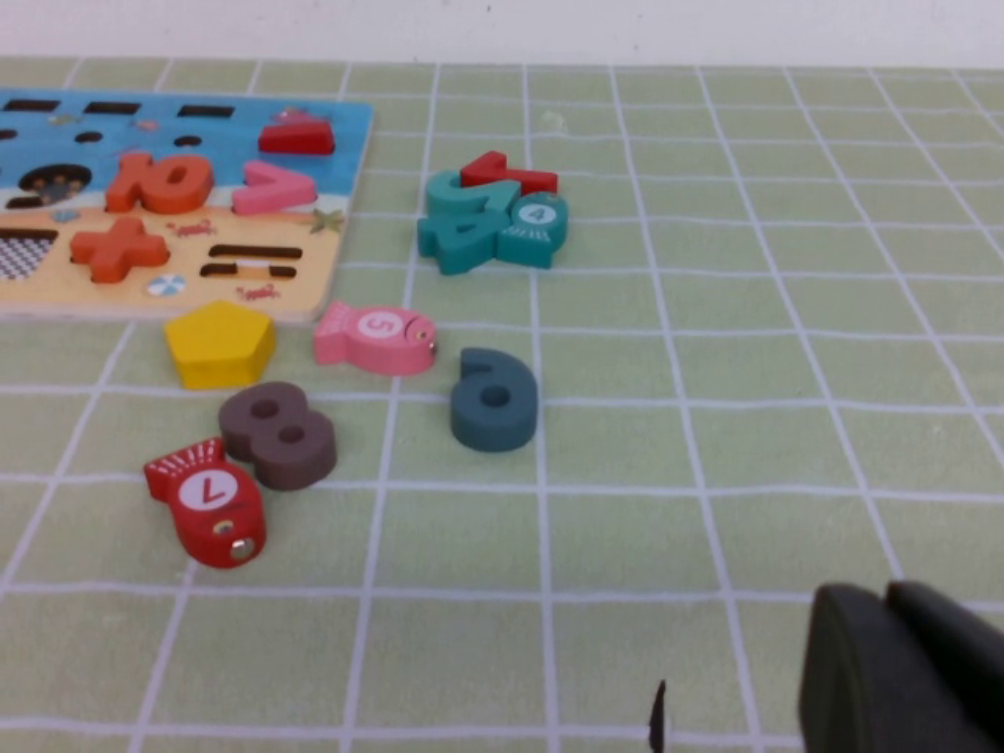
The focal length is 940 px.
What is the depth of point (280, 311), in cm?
40.8
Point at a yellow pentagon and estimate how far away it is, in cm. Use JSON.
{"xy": [220, 342], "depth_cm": 37.6}
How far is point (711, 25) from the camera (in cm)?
62.4
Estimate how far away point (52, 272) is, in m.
0.422
